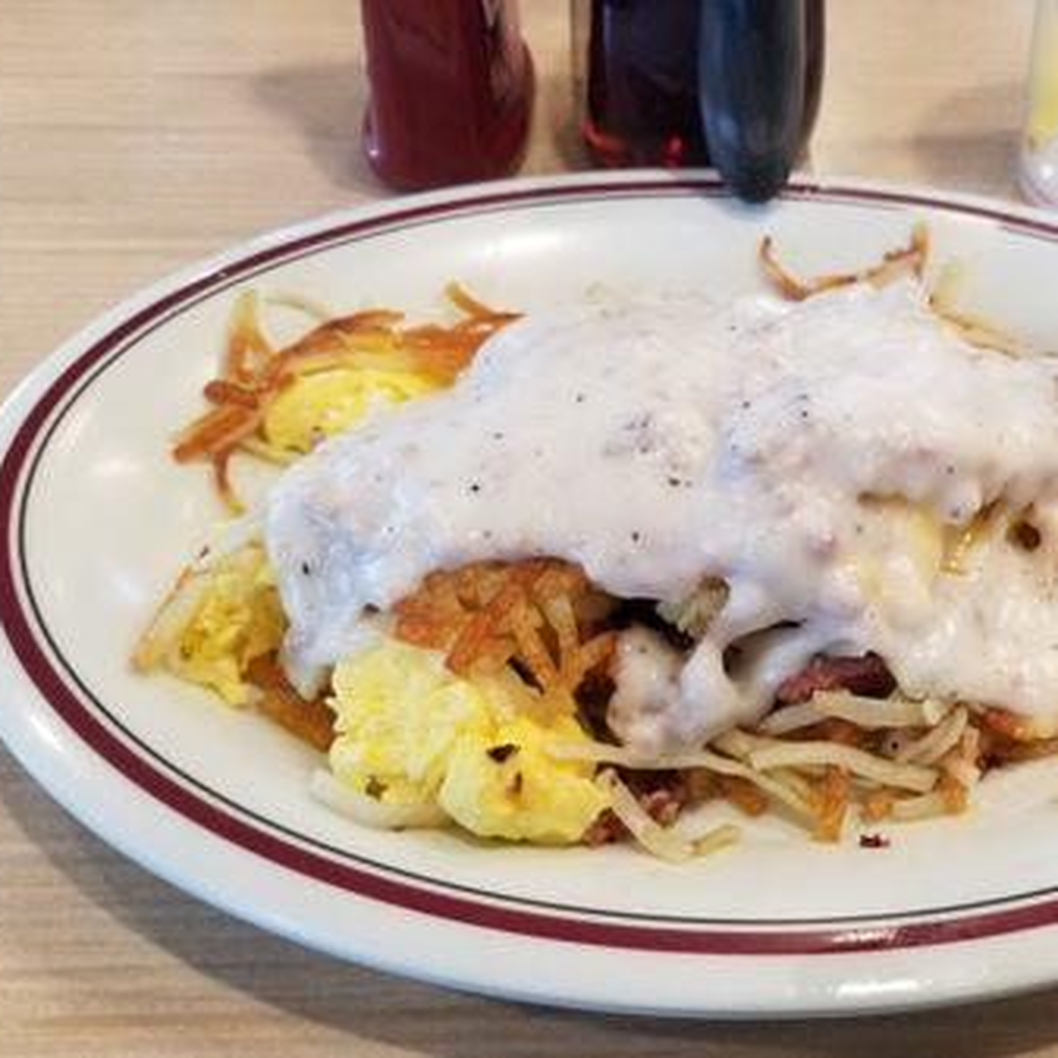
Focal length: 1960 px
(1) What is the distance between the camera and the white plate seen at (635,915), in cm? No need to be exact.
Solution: I'd say 34cm.
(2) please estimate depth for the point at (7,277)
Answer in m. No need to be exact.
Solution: Its depth is about 0.53m.
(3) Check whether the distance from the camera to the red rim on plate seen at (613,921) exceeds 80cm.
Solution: nope
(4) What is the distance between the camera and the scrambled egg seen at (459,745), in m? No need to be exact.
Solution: Somewhere near 0.37m.
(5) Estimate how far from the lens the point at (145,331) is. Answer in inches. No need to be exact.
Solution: Its depth is about 18in.
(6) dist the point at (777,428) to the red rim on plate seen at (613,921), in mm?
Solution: It comes to 107mm.
